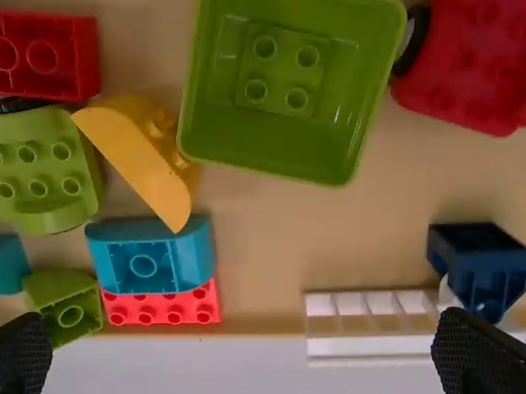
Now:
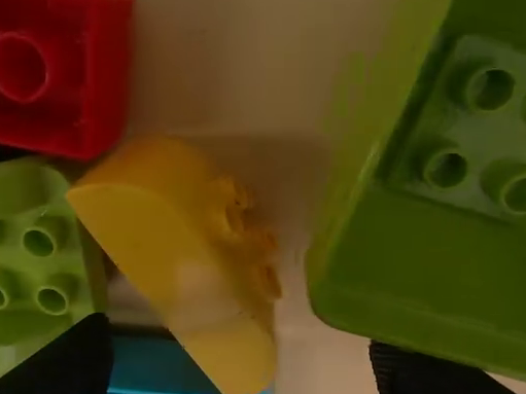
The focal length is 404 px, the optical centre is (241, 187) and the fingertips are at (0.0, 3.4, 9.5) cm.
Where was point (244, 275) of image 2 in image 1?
[170, 156]
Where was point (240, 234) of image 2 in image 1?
[165, 135]
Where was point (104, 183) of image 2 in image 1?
[91, 108]
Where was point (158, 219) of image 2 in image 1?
[119, 123]
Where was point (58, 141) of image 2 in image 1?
[65, 93]
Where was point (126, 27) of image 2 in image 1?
[94, 32]
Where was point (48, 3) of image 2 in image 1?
[53, 24]
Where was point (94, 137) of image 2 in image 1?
[82, 87]
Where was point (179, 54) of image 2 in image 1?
[125, 43]
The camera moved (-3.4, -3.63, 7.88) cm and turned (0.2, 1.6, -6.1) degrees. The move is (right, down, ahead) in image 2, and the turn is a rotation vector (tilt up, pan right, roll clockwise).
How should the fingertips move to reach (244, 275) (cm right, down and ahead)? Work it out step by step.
Match in image 1: (170, 156)
Lens distortion: small
Without the rotation = (170, 156) rotated by (-0.2, -1.6, 6.1) degrees = (162, 149)
Disparity in y = 149 − 275 = -126 px
Pixels from centre = 149 − 187 = -38 px
Depth = (focal length × move down − pixels from centre × move ahead) ÷ disparity = (404 × (-3.63) − (-38) × 7.88) ÷ (-126) = (-1466.52 − (-299.44)) ÷ (-126) = -1167.08 ÷ (-126) = 9.3 cm
Right of the camera = (x − centre x) × depth ÷ focal length = (244 − 241) × 9.3 ÷ 404 = 0.1 cm
Down from the camera = (y − centre y) × depth ÷ focal length = (275 − 187) × 9.3 ÷ 404 = 2.0 cm
Offset = (right, down, depth) − fingertips = (0.1, 2.0, 9.3) − (0.0, 3.4, 9.5) = (0.1, -1.4, -0.2) cm
Between the fingers? maybe
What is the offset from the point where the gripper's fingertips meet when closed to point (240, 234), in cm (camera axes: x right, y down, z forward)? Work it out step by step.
Match in image 1: (165, 135)
Lens distortion: small
Without the rotation = (165, 135) rotated by (-0.2, -1.6, 6.1) degrees = (159, 128)
Disparity in y = 128 − 234 = -106 px
Pixels from centre = 128 − 187 = -59 px
Depth = (focal length × move down − pixels from centre × move ahead) ÷ disparity = (404 × (-3.63) − (-59) × 7.88) ÷ (-106) = (-1466.52 − (-464.92)) ÷ (-106) = -1001.6 ÷ (-106) = 9.4 cm
Right of the camera = (x − centre x) × depth ÷ focal length = (240 − 241) × 9.4 ÷ 404 = 0.0 cm
Down from the camera = (y − centre y) × depth ÷ focal length = (234 − 187) × 9.4 ÷ 404 = 1.1 cm
Offset = (right, down, depth) − fingertips = (0.0, 1.1, 9.4) − (0.0, 3.4, 9.5) = (0.0, -2.3, -0.1) cm
Between the fingers? no
